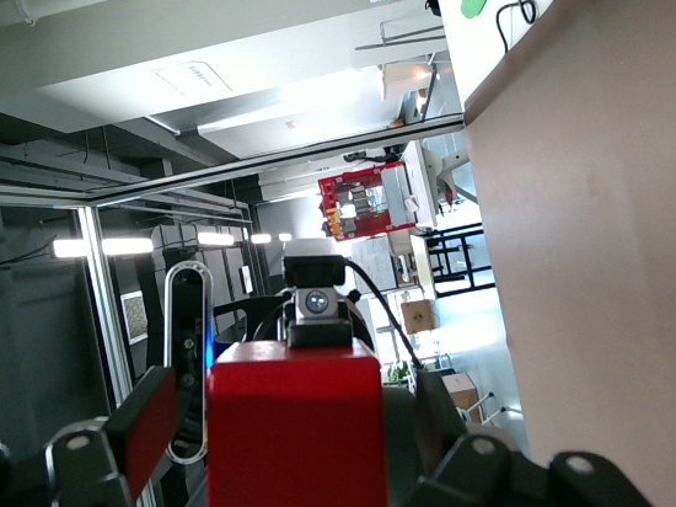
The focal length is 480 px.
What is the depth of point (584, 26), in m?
0.657
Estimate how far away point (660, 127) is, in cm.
53.6
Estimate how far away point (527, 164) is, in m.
0.986
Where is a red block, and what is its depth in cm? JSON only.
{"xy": [295, 423], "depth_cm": 15.4}
